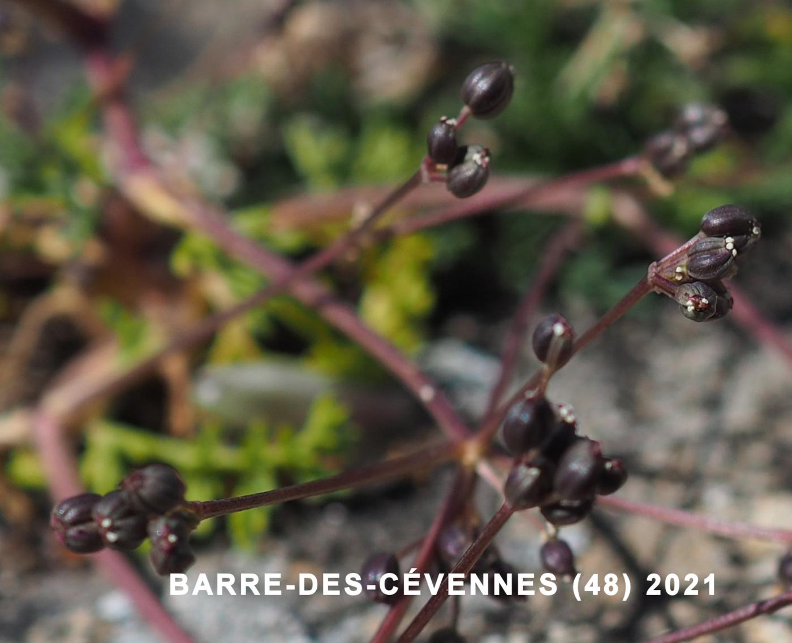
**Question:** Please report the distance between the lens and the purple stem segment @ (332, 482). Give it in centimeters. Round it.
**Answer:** roughly 6 centimeters

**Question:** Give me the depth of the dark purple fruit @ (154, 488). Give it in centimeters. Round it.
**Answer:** roughly 5 centimeters

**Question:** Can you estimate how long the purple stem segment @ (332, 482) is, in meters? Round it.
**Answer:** roughly 0.01 meters

